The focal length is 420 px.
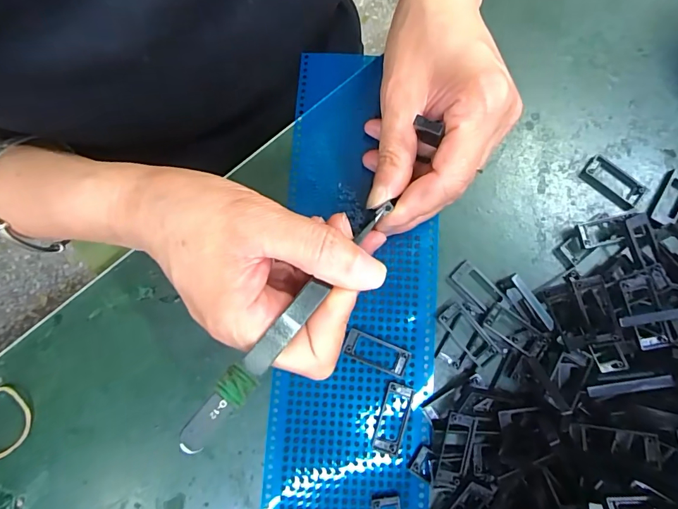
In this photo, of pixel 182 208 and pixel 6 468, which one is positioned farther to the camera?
pixel 6 468

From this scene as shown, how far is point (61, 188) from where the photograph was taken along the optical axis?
203mm

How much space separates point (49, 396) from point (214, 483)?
0.100 meters

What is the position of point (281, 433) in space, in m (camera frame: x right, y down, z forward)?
(-0.031, 0.097, 0.228)

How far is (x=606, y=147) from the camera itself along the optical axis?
9.77 inches

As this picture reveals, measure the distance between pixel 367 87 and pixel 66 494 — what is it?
27.8 cm

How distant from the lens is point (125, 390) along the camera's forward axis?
23.3 cm

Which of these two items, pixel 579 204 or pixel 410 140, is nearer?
pixel 410 140

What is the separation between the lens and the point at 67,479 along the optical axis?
0.732 ft

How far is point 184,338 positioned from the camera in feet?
0.780

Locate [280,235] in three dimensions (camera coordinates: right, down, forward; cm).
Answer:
(-2.4, -0.8, 17.2)

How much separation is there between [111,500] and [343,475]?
121 millimetres

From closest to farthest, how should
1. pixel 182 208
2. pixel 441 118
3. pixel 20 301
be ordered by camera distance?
1. pixel 182 208
2. pixel 441 118
3. pixel 20 301

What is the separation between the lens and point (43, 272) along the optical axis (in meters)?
1.015

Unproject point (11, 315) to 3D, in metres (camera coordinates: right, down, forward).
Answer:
(-0.753, 0.141, 1.002)

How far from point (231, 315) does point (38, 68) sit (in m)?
0.130

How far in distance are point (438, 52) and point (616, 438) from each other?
7.90 inches

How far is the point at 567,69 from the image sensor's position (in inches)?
10.11

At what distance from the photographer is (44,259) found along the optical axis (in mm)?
1015

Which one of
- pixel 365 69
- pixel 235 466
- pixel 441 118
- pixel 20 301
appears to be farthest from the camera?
pixel 20 301

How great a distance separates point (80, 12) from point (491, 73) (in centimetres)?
17.2

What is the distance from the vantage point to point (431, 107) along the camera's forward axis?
0.663 ft

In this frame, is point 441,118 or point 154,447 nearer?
point 441,118
